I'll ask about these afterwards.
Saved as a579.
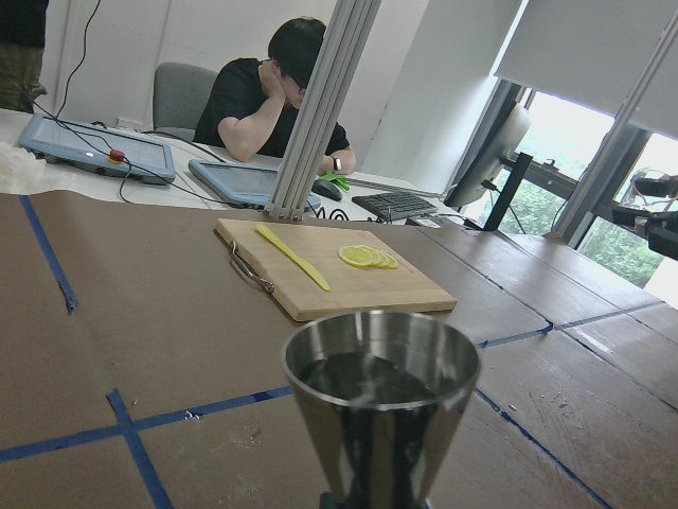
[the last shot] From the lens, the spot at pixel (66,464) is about 32.8 centimetres away.
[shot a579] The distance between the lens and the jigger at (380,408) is 18.1 centimetres.
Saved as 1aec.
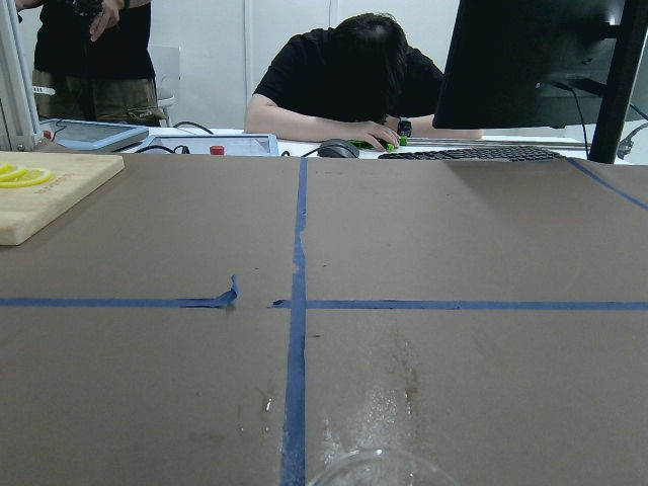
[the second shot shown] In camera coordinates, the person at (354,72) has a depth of 114.4 centimetres.
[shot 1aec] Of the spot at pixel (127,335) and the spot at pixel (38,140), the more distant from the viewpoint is the spot at pixel (38,140).
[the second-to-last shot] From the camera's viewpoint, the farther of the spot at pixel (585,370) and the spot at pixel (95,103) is the spot at pixel (95,103).
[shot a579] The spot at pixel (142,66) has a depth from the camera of 244.9 centimetres.
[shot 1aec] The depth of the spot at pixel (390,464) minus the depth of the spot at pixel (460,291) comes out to -14.4 centimetres.
